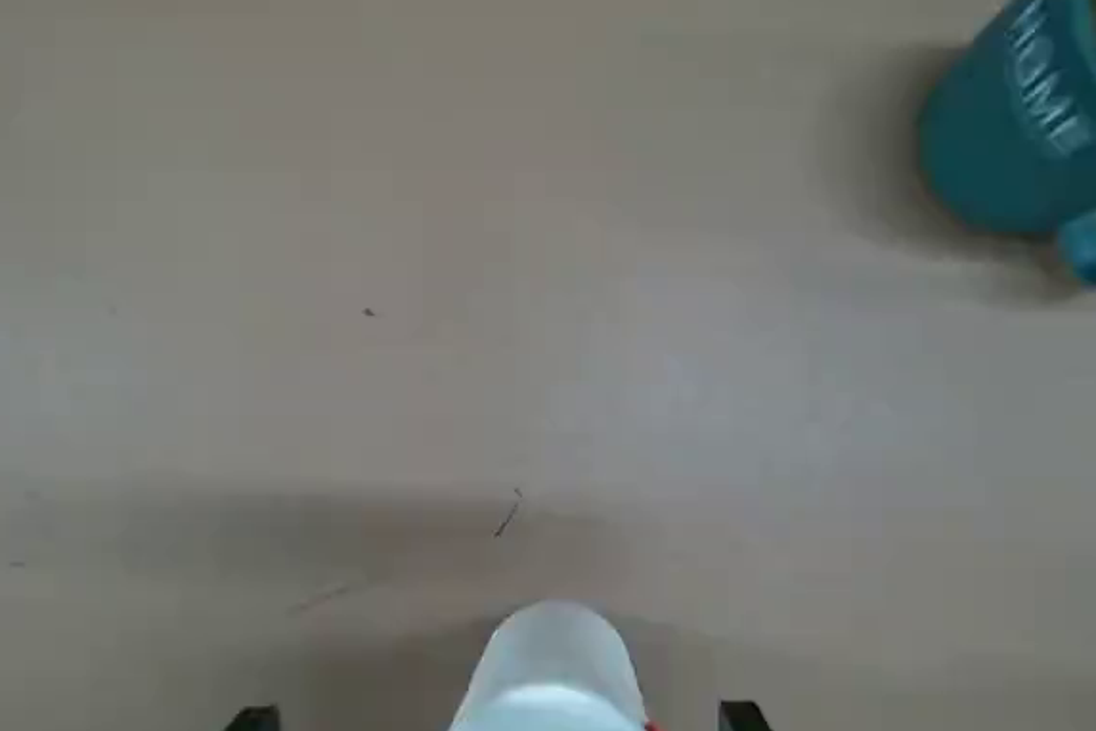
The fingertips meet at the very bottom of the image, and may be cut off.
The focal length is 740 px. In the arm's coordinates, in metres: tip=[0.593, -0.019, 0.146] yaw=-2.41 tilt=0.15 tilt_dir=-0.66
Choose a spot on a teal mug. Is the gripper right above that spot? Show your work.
Teal mug: pixel (1039, 121)
Spot straight below the gripper: (515, 676)
Error right in the image ≈ 0.156 m
Error up in the image ≈ 0.153 m
Image right, in the arm's axes = (cos(yaw), sin(yaw)) = (cos(-2.41), sin(-2.41)) = (-0.744, -0.668)
Image up, in the arm's axes = (-sin(yaw), cos(yaw)) = (0.668, -0.744)
Move = error right × image right + error up × image up = 0.156 × (-0.744, -0.668) + 0.153 × (0.668, -0.744) = (-0.014, -0.218) m
New position = tip + move = (0.593, -0.019) + (-0.014, -0.218) = (0.579, -0.237) m
Distance to move = √((-0.014)² + (-0.218)²) = 0.218 m
Lined up (within 0.02 m)? 0.218 ≥ 0.02, so no
